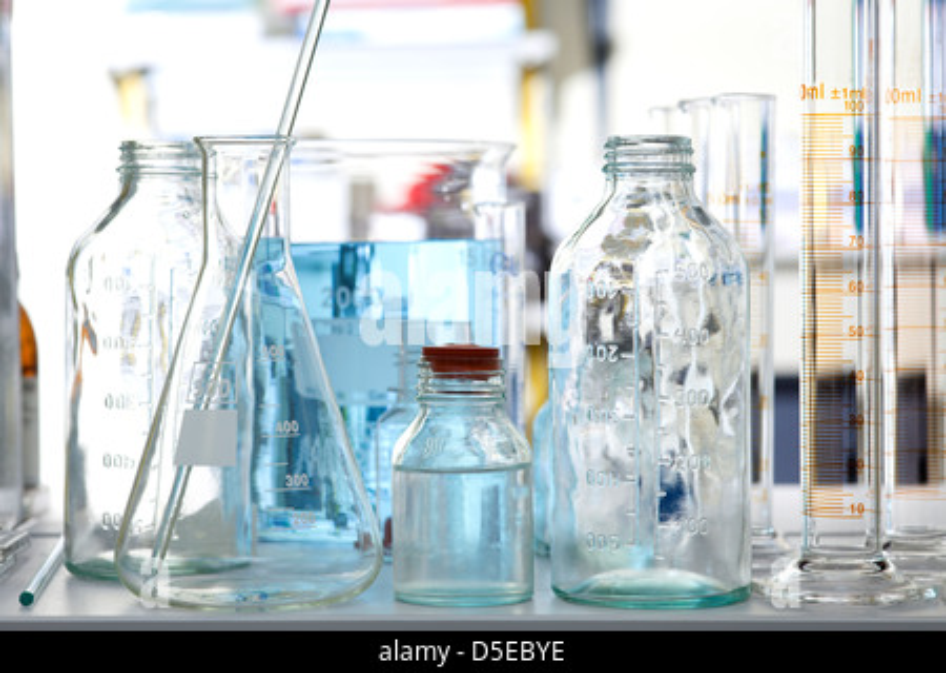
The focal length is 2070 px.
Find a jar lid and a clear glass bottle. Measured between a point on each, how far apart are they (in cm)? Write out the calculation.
Jar lid: pixel (461, 358), depth ≈ 78.2 cm
Clear glass bottle: pixel (650, 394), depth ≈ 78.5 cm
Gap in the image plane ≈ 7.3 cm
Depth gap = 78.5 − 78.2 = 0.3 cm
Distance = √(gap in the image plane² + depth gap²) = √(7.3² + 0.3²) = 7.3 cm
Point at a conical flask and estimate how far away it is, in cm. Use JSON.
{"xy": [247, 427], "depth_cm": 78.9}
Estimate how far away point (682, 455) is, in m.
0.783
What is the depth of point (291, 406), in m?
0.797
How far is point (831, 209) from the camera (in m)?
0.799
